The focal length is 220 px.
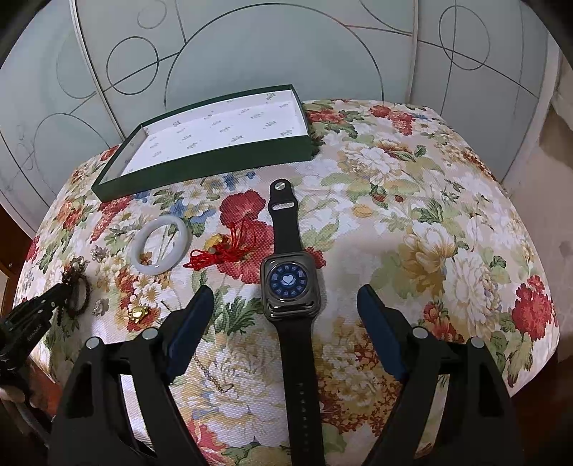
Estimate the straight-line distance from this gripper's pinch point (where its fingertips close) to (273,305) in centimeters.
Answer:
1.6

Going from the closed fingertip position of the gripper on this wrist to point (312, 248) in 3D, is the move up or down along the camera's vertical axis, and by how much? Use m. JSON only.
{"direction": "up", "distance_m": 0.023}

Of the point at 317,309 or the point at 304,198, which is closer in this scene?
the point at 317,309

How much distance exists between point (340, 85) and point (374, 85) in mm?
78

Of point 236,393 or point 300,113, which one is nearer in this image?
point 236,393

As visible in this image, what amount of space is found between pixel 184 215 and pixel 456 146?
404 mm

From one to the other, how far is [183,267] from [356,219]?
16.1cm

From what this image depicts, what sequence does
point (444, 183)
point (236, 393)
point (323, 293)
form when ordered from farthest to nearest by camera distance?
point (444, 183)
point (323, 293)
point (236, 393)

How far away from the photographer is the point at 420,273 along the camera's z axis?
0.504 feet

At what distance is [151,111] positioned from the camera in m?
0.388

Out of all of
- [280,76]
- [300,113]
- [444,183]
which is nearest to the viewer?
[444,183]

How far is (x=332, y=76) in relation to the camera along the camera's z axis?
361 millimetres

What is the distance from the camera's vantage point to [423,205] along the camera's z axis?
0.192m

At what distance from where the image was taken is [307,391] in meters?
0.113

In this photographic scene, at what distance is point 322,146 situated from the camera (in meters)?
0.265

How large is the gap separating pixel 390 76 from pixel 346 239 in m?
0.414

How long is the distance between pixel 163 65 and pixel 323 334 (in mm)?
527

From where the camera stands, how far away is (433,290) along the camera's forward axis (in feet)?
0.469

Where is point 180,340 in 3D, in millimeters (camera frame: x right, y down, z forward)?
(-41, 42, 71)

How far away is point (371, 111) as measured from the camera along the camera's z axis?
0.325 m

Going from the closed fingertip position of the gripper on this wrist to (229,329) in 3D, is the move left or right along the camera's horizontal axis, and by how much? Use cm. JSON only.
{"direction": "left", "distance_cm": 4.2}

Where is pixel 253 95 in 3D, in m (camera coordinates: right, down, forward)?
(-0.061, -0.251, 0.349)

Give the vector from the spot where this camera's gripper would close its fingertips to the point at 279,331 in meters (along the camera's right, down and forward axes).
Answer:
(-0.005, 0.031, 0.008)

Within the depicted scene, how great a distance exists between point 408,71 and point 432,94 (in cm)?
11.3

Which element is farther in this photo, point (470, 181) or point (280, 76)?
point (280, 76)

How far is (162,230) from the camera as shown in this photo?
209 millimetres

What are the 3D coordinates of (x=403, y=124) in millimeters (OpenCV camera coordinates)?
(195, -178, 296)
